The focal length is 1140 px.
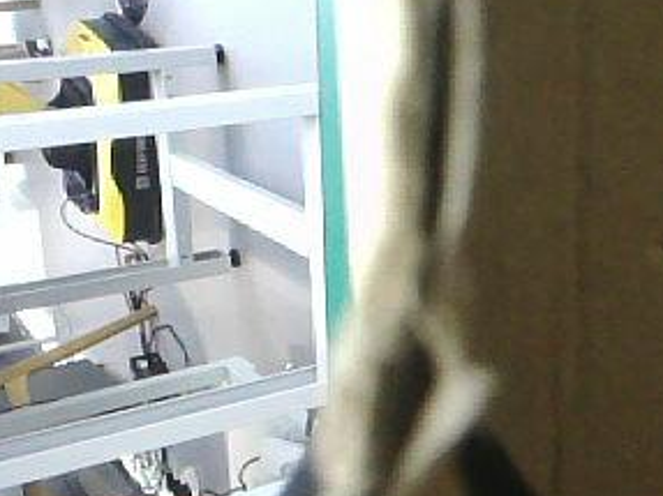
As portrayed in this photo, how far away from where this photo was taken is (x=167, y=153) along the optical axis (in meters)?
3.316

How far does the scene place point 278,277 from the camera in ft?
9.906

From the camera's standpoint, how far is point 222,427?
2298 millimetres

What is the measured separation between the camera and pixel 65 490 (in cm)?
348.0

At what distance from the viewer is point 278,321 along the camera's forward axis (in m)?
3.071

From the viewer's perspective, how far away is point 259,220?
2696 mm

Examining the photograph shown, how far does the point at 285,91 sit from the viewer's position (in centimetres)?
218.0

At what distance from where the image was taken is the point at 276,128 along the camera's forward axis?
2699 mm

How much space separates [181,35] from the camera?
3362 mm
